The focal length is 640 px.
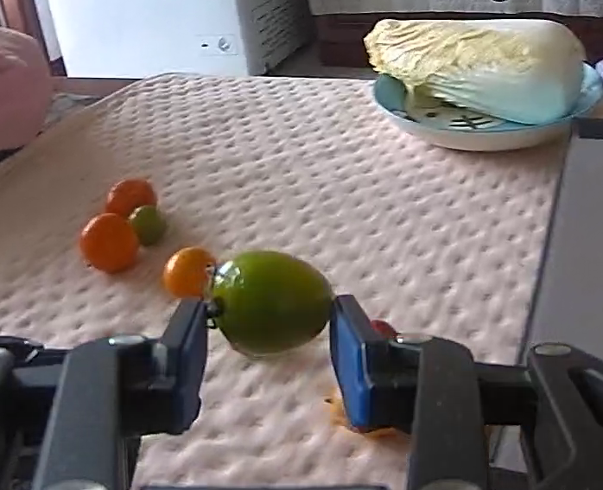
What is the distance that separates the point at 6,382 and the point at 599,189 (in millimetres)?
402

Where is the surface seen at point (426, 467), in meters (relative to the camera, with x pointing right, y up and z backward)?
(0.014, -0.024, -0.066)

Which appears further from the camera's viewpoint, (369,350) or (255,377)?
(255,377)

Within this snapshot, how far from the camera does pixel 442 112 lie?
0.56 m

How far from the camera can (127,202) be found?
1.508 ft

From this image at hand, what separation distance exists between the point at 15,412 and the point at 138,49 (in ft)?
7.29

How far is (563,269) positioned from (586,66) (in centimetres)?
26.1

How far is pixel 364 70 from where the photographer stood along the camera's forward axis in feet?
6.71

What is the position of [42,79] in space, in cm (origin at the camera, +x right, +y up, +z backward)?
(-27.4, 17.1, -62.4)

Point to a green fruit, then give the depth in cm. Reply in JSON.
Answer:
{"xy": [272, 301], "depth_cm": 14.0}

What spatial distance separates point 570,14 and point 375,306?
1613 millimetres

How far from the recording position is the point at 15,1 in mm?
2220

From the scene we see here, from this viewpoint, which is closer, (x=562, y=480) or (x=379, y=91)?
(x=562, y=480)

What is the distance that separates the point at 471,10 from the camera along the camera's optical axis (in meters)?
1.77

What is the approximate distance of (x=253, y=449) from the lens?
288 millimetres

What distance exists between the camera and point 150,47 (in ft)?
6.88

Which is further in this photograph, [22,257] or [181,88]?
[181,88]

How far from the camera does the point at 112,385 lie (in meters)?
0.08
